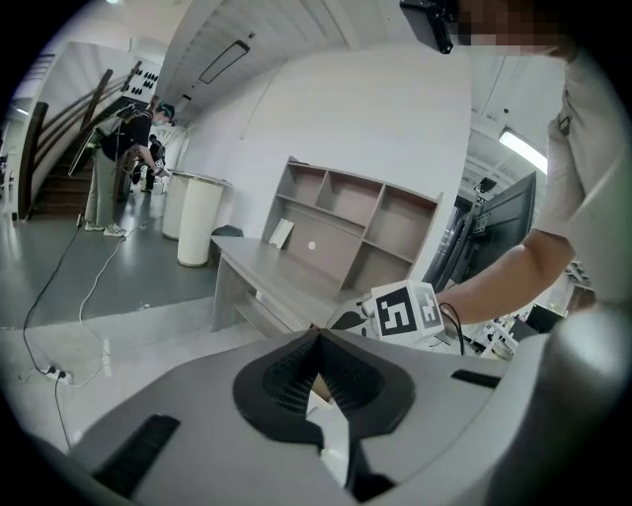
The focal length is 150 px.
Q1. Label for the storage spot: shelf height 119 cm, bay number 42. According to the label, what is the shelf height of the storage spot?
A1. 119 cm

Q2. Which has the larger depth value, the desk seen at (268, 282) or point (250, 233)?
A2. point (250, 233)

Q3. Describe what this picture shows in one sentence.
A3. A gripper's view of a large room shows a grey desk with a shelf hutch against a white wall, a person's arm beside a cube with a black-and-white marker, and another person standing near some stairs.

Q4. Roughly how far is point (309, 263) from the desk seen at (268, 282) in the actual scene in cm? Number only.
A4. 43.5

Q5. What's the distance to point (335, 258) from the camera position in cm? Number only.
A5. 91.6

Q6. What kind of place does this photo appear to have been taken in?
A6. An indoor workspace

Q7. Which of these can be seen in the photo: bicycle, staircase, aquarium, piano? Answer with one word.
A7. Staircase

